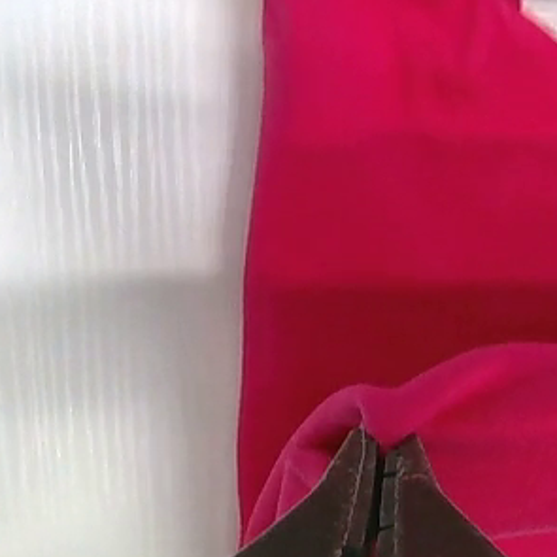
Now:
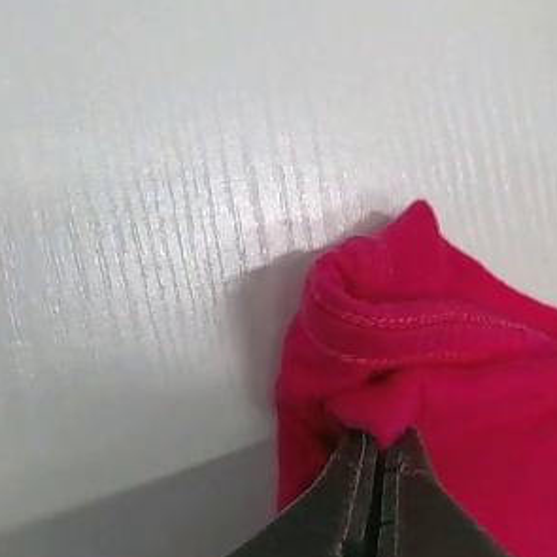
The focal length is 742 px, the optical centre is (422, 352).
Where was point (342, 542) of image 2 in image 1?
on the gripper
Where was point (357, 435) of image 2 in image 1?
on the gripper
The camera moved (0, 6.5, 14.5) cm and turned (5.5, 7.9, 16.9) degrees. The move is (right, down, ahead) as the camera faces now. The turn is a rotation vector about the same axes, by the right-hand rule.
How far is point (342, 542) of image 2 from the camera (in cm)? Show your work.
Same point in image 1: it moves with the camera, so can't triangulate
Depth by eye: about 8.8 cm
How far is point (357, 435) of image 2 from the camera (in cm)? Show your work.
Same point in image 1: it moves with the camera, so can't triangulate
Depth by eye: about 13.8 cm
